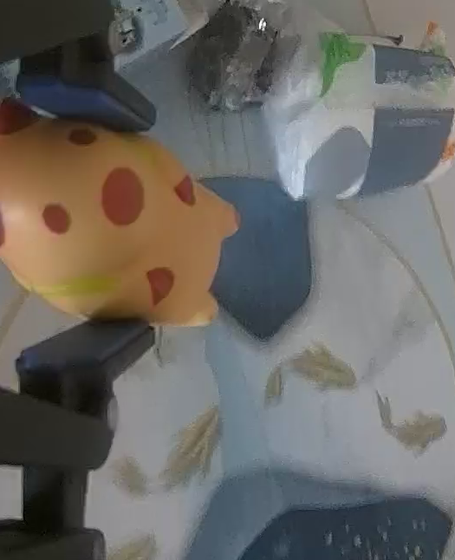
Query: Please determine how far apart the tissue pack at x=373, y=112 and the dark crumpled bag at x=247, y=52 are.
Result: Approximately 60 mm.
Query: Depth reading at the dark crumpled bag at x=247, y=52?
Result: Maybe 246 mm.
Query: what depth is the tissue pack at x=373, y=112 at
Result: Its depth is about 262 mm.
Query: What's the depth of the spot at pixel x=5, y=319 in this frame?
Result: The camera is 218 mm from the spot at pixel x=5, y=319.
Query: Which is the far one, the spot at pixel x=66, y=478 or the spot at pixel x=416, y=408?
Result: The spot at pixel x=416, y=408 is more distant.
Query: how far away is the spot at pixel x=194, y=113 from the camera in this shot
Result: Its depth is about 267 mm.
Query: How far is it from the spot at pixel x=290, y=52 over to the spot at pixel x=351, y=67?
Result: They're about 26 mm apart.
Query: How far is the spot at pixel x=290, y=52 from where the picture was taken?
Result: Its depth is about 254 mm.
